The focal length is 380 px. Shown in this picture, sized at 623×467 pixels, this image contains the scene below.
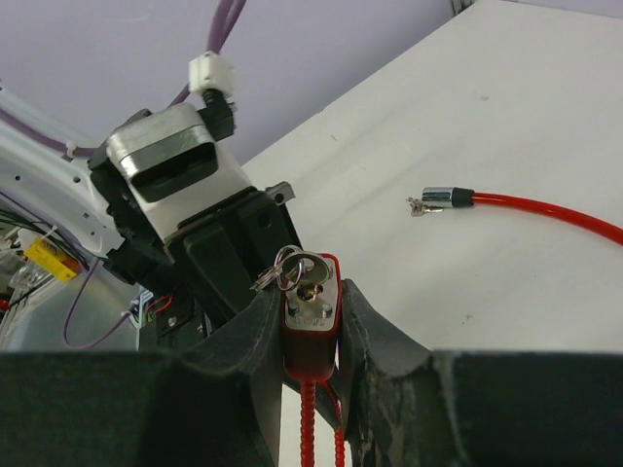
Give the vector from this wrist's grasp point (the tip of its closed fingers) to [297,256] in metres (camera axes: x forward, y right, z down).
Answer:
(-0.017, -0.005, -0.012)

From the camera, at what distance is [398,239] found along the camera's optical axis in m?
0.482

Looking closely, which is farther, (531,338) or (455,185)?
(455,185)

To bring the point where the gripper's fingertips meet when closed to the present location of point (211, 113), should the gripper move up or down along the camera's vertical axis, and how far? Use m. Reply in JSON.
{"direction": "up", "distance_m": 0.078}

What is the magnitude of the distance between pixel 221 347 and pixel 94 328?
0.749 metres

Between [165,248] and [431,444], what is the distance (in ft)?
0.603

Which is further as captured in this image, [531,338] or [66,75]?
[66,75]

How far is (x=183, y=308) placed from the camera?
1.936ft

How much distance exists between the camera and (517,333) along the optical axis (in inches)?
13.61

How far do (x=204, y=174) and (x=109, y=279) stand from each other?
2.335 ft

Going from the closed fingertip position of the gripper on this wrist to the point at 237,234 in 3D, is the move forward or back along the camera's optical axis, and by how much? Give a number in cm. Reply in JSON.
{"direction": "forward", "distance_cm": 5.9}

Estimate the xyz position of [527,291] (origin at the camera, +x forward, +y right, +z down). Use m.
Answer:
(0.365, 0.204, 0.052)

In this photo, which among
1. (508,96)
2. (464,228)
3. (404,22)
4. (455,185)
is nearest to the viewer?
(464,228)

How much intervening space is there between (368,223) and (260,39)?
470 mm

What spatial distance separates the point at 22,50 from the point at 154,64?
0.678 ft

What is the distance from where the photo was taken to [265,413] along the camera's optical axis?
3.44 inches

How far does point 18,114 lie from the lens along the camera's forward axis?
319 mm

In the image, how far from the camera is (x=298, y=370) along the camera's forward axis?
128 mm

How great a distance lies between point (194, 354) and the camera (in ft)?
0.234

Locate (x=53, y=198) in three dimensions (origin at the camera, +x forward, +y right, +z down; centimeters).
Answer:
(45.8, -31.8, -4.7)

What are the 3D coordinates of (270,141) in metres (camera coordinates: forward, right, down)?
(0.882, -0.104, -0.223)

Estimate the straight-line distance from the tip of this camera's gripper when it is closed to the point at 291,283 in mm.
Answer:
23

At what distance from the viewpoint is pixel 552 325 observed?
0.336m

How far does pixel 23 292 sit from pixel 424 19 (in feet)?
3.867

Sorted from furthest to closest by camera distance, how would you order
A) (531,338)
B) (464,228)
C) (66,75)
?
(66,75), (464,228), (531,338)

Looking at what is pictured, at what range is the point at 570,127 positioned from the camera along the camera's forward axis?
457 mm

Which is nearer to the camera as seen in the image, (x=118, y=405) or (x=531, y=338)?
(x=118, y=405)
